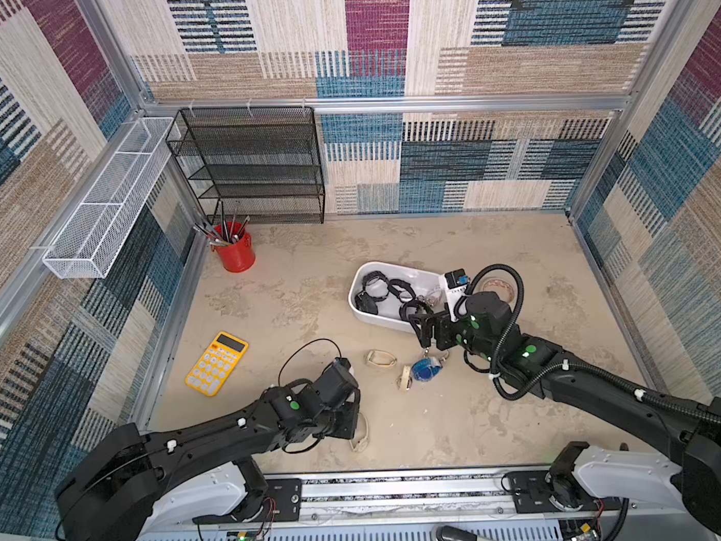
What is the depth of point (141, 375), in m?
0.953
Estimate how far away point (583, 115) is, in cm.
101.6
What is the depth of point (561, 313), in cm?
101.6
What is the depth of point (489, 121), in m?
1.033
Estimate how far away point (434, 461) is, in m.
0.798
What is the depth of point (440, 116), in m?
1.017
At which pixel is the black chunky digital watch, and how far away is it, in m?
(364, 303), 0.962 m
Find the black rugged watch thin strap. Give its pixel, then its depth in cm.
(375, 284), 106.8 cm
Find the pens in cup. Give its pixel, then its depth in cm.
(222, 235), 106.8 cm
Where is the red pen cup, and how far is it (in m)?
(239, 256), 1.103 m
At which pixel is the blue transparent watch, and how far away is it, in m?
(424, 369), 0.854 m
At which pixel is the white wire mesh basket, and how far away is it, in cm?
(110, 207), 78.0 cm
